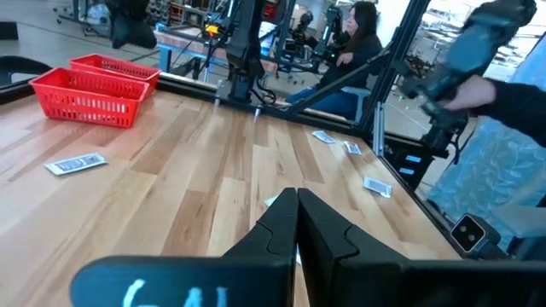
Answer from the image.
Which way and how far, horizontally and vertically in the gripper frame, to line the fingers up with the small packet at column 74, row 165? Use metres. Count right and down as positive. -0.275, 0.078
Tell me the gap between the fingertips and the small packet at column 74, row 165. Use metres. 0.371
